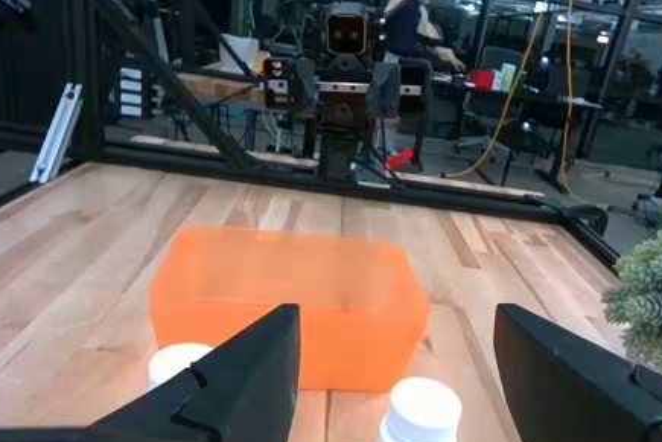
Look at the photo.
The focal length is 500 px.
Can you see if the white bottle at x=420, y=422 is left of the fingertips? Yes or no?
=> No.
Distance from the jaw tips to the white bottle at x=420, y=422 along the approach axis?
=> 3.6 in.
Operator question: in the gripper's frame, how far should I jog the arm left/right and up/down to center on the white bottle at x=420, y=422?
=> Right 0.7 in, then down 4.0 in.
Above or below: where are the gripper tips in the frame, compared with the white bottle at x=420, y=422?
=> Above.
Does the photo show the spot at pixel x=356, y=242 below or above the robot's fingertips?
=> Above.
